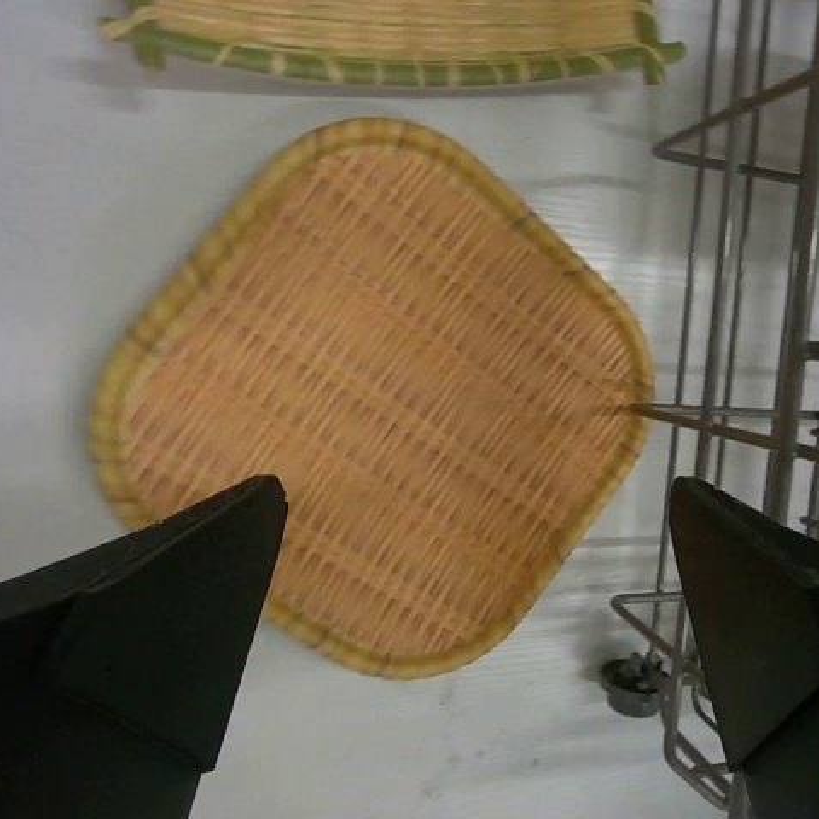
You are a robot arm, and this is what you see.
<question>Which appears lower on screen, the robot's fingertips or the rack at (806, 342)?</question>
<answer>the robot's fingertips</answer>
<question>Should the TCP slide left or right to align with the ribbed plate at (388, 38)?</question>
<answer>left</answer>
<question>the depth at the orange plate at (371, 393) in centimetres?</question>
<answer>28.3</answer>
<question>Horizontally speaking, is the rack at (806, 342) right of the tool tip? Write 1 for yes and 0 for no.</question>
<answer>1</answer>
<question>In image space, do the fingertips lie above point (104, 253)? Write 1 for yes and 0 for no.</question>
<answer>0</answer>
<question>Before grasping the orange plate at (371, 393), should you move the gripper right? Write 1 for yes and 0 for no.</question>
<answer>0</answer>
